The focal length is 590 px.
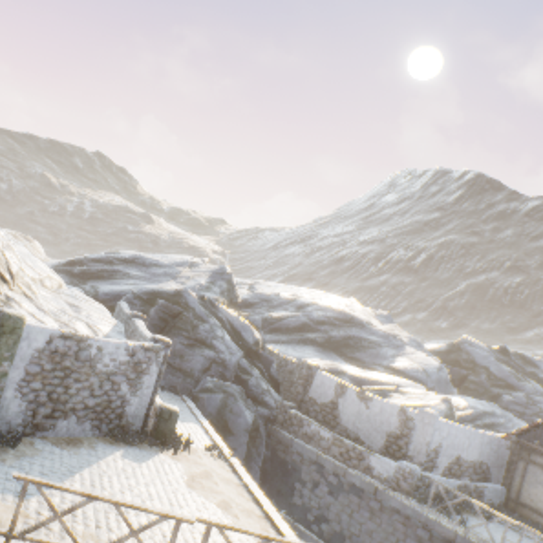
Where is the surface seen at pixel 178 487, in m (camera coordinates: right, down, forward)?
(-2.62, 5.76, 15.90)

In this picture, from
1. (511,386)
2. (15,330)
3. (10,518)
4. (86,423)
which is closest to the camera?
(10,518)

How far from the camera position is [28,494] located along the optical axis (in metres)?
12.2

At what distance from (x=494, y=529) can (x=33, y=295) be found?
1930 cm

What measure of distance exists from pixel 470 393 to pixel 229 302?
18.6m

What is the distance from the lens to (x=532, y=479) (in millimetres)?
26404

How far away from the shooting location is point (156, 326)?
94.9 ft

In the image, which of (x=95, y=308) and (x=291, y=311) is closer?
(x=95, y=308)

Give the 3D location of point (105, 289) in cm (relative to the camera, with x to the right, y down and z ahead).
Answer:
(-960, 107, 3230)

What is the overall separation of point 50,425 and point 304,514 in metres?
13.2

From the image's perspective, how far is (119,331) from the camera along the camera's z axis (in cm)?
2500

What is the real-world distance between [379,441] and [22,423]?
15347 mm

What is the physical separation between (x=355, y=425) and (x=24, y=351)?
16.0 meters

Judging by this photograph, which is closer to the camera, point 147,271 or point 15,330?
point 15,330

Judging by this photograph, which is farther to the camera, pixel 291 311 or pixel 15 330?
pixel 291 311

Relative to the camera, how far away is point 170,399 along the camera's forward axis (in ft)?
84.7

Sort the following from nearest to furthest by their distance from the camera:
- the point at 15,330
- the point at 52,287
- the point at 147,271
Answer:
the point at 15,330 < the point at 52,287 < the point at 147,271

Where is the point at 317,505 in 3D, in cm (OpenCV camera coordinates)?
(157, 945, 2519)

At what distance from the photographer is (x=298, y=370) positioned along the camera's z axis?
29375mm

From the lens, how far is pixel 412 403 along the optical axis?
3032 cm

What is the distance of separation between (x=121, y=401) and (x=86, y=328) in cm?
592

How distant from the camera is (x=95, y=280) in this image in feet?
118

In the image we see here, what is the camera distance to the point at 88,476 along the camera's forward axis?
1433 cm
